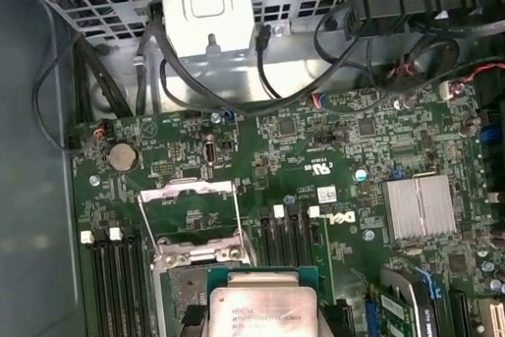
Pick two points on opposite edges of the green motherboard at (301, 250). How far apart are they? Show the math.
True span ≈ 29.8 cm
Opposite edges: (80, 263), (490, 240)
Span in the image = √((490 - 80)² + (263 - 240)²) = 411 px
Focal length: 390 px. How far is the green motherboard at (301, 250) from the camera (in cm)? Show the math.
Distance = focal length · true span / span in the image = 390 · 29.8 / 411 = 28.3 cm
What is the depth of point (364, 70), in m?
0.291
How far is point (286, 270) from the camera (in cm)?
16.2
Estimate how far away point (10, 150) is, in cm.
22.0
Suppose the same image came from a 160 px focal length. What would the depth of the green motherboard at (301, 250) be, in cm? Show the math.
Distance = focal length · true span / span in the image = 160 · 29.8 / 411 = 11.6 cm
